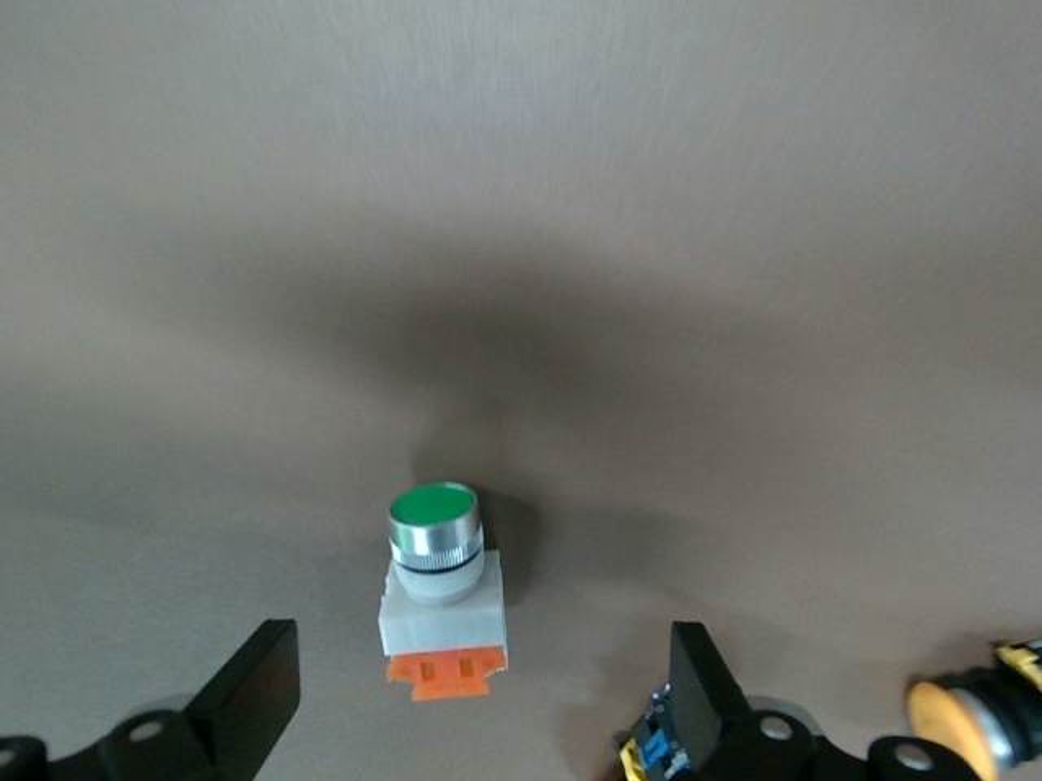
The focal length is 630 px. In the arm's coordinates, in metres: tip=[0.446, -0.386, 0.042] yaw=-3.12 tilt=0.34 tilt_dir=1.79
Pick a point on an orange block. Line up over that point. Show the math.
Orange block: at (440, 674)
Spot straight below the gripper: (484, 551)
Error right in the picture ≈ -0.016 m
Error up in the picture ≈ -0.037 m
Picture right, in the arm's axes = (cos(yaw), sin(yaw)) = (cos(-3.12), sin(-3.12)) = (-1.000, -0.022)
Picture up, in the arm's axes = (-sin(yaw), cos(yaw)) = (0.022, -1.000)
Move = error right × picture right + error up × picture up = -0.016 × (-1.000, -0.022) + (-0.037) × (0.022, -1.000) = (0.015, 0.037) m
Target = tip + move = (0.446, -0.386) + (0.015, 0.037) = (0.461, -0.349) m
Length of the move = √(0.015² + 0.037²) = 0.040 m
Already lined up (within 0.02 m)? 0.040 ≥ 0.02, so no
